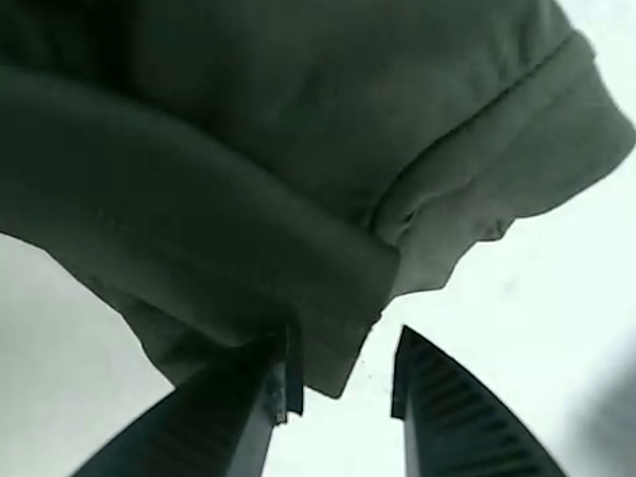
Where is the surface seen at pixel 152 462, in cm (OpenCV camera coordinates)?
(-2.4, 3.3, 9.1)

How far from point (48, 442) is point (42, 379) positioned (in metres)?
0.020

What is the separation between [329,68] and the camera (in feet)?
0.421

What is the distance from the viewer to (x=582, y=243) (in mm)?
153

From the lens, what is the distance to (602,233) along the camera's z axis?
0.152m

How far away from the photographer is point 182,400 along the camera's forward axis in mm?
108

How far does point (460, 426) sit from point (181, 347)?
80 millimetres

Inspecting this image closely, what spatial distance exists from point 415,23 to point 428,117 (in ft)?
0.061

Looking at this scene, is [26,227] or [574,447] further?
[574,447]

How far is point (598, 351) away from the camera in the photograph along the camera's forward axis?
161mm

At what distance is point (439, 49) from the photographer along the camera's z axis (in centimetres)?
12.4

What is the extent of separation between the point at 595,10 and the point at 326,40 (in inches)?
2.44

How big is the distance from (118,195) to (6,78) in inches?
1.24

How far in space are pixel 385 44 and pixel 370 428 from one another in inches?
4.03

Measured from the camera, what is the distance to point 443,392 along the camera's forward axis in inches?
4.35

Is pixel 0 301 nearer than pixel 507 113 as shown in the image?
No

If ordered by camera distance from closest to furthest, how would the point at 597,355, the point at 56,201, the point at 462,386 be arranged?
the point at 462,386 < the point at 56,201 < the point at 597,355

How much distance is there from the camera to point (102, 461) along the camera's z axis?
0.090m

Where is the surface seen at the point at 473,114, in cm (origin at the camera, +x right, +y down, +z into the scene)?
(3.3, -2.6, 12.9)

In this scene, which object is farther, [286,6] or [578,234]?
[578,234]

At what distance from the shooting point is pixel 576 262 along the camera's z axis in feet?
0.505

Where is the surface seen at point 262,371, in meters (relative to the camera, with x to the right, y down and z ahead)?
(-0.011, 0.026, 0.120)

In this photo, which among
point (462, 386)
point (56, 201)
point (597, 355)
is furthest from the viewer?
point (597, 355)
